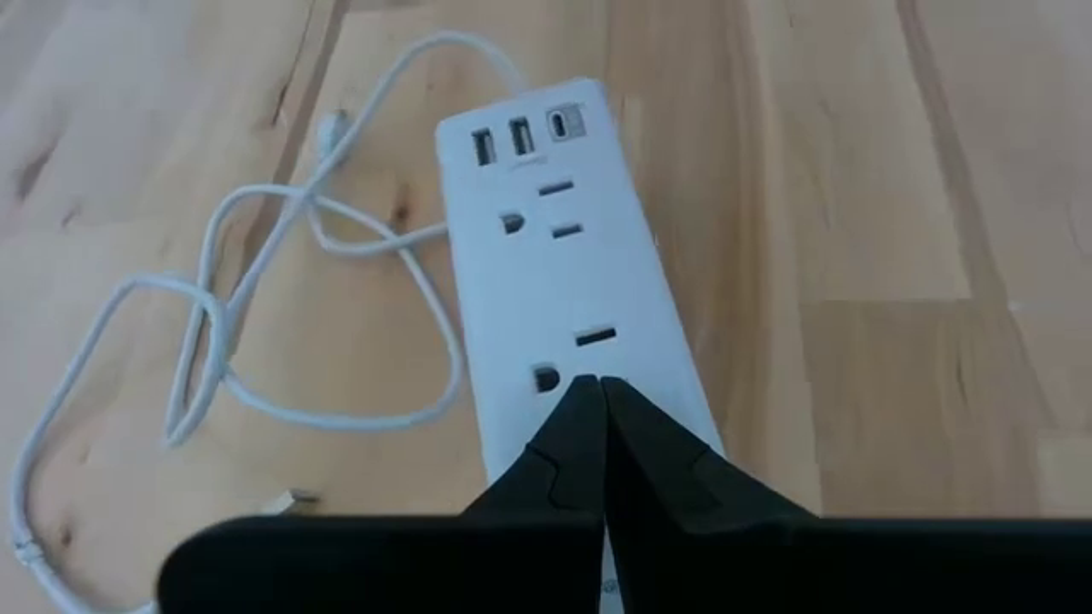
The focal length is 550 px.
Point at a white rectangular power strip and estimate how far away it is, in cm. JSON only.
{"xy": [567, 306], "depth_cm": 11.5}
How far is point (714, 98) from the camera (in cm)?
18.6
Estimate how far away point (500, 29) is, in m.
0.222
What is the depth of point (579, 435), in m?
0.079
